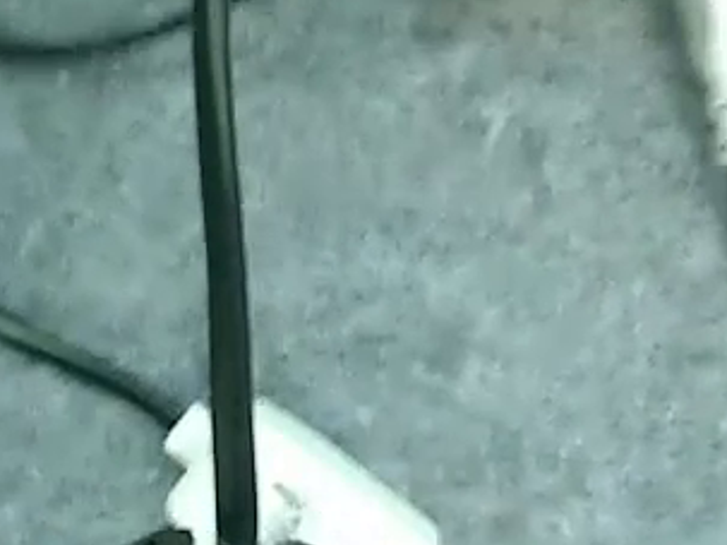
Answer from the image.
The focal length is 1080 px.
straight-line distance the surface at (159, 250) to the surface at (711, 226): 10.4cm.
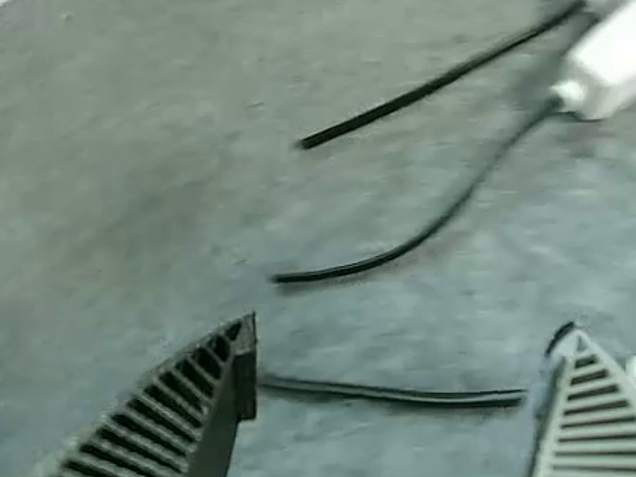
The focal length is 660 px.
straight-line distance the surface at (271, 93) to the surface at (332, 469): 16.1cm.
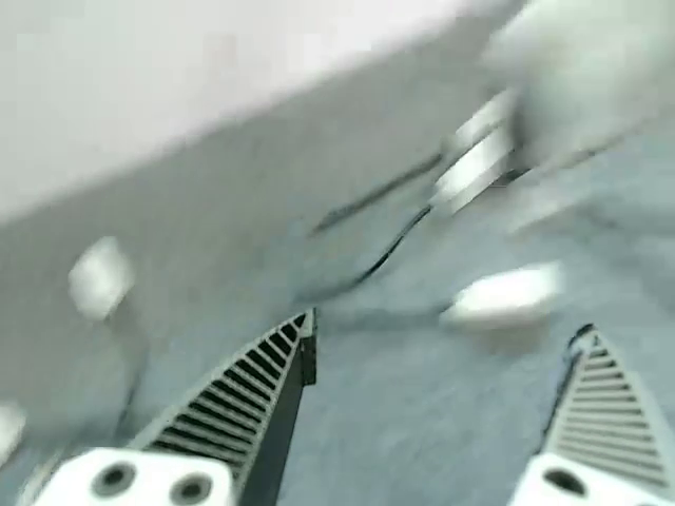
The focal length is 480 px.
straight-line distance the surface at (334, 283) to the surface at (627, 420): 26.6cm.
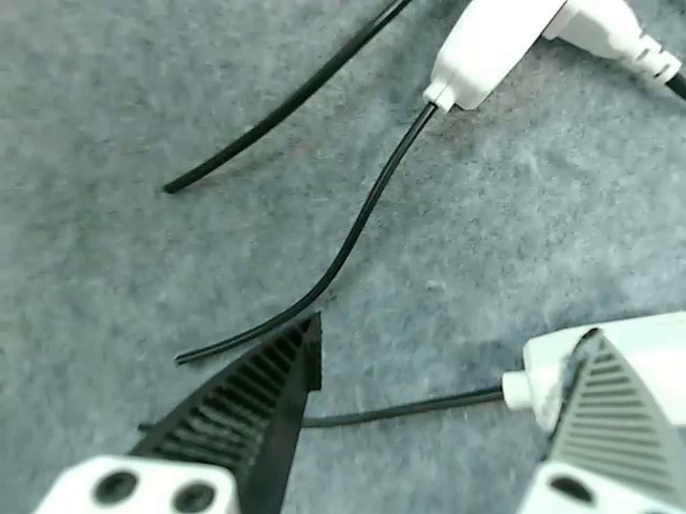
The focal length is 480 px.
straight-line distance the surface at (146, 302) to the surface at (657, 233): 17.3cm.
